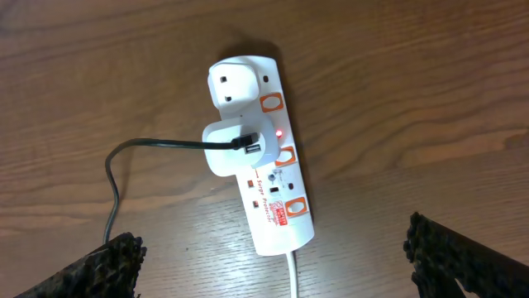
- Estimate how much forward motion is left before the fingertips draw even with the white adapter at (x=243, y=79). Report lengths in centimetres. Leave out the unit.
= 18.7
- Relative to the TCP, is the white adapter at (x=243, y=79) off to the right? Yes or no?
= No
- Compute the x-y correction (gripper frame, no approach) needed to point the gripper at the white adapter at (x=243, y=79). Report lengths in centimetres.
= left: 1.9 and up: 2.5
